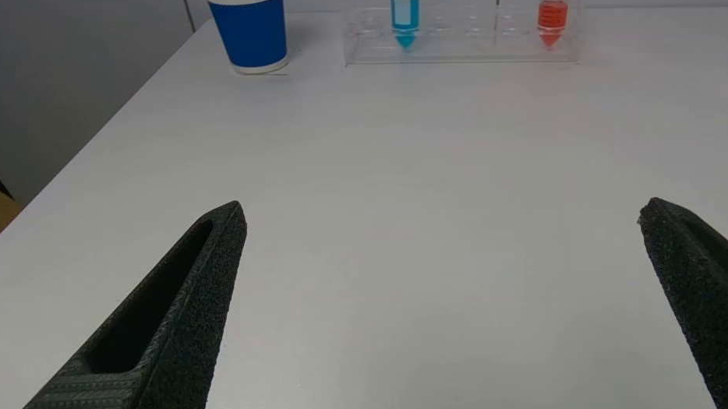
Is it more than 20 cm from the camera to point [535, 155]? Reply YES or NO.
YES

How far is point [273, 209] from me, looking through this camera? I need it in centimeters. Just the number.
35.5

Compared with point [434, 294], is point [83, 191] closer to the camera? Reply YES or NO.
NO

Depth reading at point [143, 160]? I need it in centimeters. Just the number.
42.0

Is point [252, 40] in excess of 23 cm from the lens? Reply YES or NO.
YES

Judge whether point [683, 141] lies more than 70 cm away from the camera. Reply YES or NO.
NO

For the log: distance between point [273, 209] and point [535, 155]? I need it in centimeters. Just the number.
20.1

